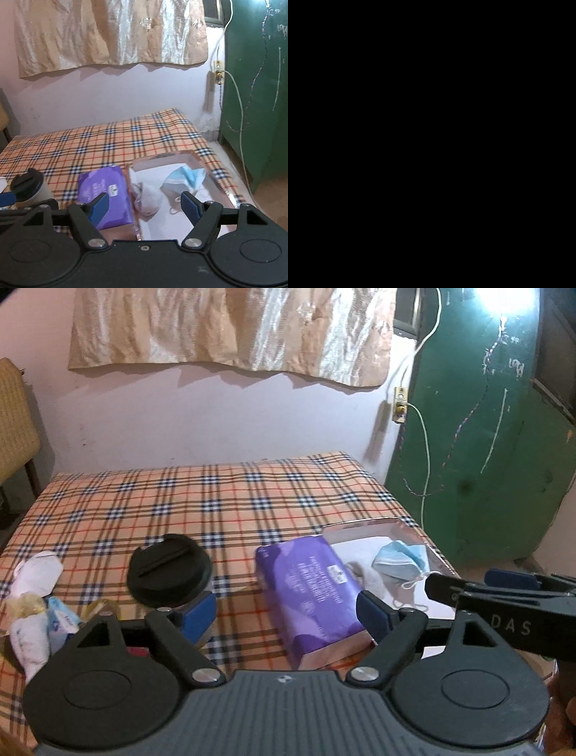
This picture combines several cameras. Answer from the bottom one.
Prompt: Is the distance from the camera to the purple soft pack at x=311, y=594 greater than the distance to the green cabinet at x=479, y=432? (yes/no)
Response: No.

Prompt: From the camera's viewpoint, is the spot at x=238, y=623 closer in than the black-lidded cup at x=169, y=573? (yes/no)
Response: No.

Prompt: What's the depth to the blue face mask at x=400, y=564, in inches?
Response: It's 14.9 inches away.

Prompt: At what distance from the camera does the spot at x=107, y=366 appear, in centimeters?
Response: Estimated at 69.0 centimeters.

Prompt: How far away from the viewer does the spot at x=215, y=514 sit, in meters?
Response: About 0.482 meters.

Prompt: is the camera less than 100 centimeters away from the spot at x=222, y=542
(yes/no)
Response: Yes.

